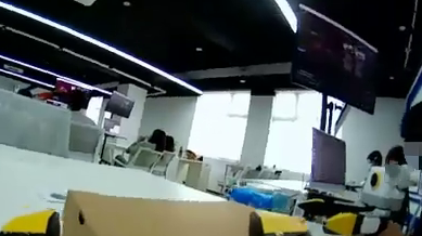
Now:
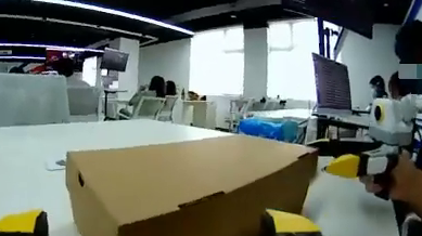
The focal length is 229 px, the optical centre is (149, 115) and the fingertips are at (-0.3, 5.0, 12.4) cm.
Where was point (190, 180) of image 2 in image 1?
[180, 235]
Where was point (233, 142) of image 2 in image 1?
[223, 207]
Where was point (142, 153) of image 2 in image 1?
[137, 204]
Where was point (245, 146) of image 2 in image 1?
[234, 212]
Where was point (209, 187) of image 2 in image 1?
out of view
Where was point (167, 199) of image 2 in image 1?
out of view
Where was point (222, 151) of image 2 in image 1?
[212, 214]
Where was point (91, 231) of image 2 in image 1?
out of view
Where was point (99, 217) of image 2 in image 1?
out of view
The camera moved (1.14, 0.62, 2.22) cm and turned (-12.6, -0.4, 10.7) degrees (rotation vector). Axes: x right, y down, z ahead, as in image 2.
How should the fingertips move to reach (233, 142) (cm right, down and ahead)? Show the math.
In image 1: (223, 207)
Lens distortion: too large to triangulate
Depth ~ 31.2 cm
Right of the camera ~ 12.1 cm
Down from the camera ~ 3.9 cm
From the fingertips = (right, down, depth) - fingertips = (12.1, 3.9, 31.2) - (-0.3, 5.0, 12.4) = (12.4, -1.1, 18.8) cm
Would the fingertips close on that exact spot? no
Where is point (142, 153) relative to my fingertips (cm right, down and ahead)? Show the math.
In image 1: (137, 204)
Lens distortion: small
Corrected for the turn = (137, 204) rotated by (12.6, 0.4, -10.7) degrees = (150, 151)
Parallax in x = 150 - 142 = 8 px, too small to triangulate
Depth ~ 24.9 cm
Right of the camera = (x - centre x) * depth / focal length = (142 - 149) * 24.9 / 229 = -0.8 cm
Down from the camera = (y - centre y) * depth / focal length = (153 - 115) * 24.9 / 229 = 4.1 cm
From the fingertips = (right, down, depth) - fingertips = (-0.8, 4.1, 24.9) - (-0.3, 5.0, 12.4) = (-0.5, -0.9, 12.5) cm
Would the fingertips close on that exact spot? no
